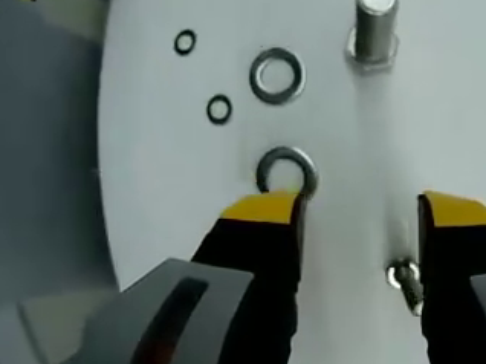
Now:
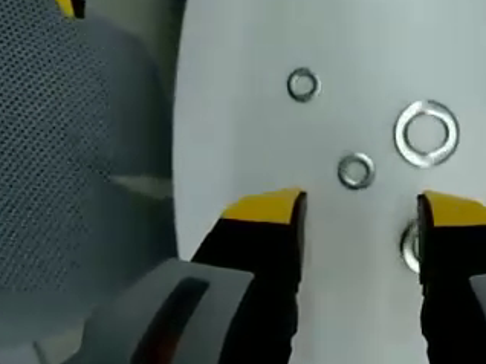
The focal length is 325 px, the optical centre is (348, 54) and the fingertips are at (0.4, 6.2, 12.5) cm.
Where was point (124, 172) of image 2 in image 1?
[69, 136]
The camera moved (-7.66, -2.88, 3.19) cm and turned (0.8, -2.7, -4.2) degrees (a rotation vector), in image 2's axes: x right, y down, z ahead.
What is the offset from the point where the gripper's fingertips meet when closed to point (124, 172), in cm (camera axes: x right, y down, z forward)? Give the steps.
In image 1: (69, 136)
Lens distortion: too large to triangulate
Depth by eye ≈ 15.5 cm
Right of the camera ≈ -13.7 cm
Down from the camera ≈ 7.2 cm
From the fingertips = (right, down, depth) - fingertips = (-13.7, 7.2, 15.5) - (0.4, 6.2, 12.5) = (-14.1, 1.0, 3.0) cm
Between the fingers? no
